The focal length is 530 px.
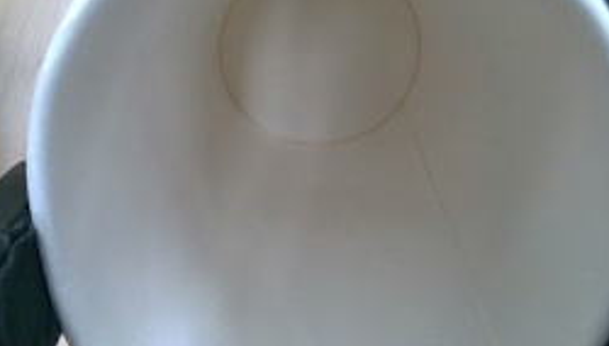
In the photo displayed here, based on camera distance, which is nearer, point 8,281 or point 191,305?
point 8,281

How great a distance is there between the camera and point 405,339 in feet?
0.311

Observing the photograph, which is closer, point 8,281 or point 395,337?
point 8,281

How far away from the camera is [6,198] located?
0.073m

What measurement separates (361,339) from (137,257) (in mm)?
42

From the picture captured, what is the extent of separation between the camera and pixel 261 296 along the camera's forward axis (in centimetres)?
10.2

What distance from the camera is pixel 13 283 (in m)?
0.065

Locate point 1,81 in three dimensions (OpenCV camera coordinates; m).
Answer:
(-0.114, -0.034, 0.186)

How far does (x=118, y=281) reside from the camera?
0.082m

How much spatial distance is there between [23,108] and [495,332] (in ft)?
0.569

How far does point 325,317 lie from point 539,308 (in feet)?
0.119

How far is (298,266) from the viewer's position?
0.112 meters

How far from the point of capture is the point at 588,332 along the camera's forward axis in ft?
0.250

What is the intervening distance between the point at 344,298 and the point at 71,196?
0.180 feet

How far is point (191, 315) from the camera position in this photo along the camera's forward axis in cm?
9.2

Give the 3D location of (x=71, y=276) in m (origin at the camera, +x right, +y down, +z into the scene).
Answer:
(-0.034, 0.015, 0.073)

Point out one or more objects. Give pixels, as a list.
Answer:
- cup (332, 244)
